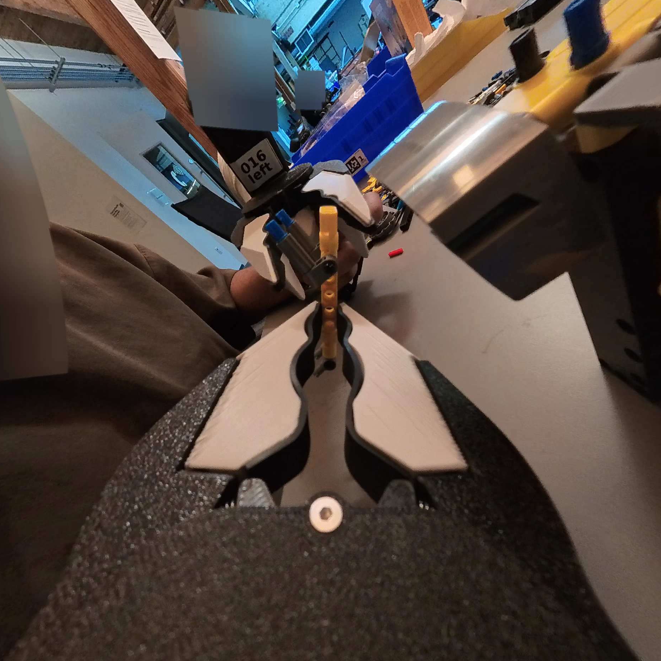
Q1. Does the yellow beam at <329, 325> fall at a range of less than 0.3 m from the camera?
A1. yes

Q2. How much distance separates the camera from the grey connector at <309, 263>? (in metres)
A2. 0.12 m

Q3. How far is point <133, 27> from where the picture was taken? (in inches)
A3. 53 in

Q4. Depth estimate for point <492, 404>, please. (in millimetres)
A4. 145 mm

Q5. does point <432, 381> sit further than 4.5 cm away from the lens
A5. yes

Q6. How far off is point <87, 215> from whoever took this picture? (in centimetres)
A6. 340 cm

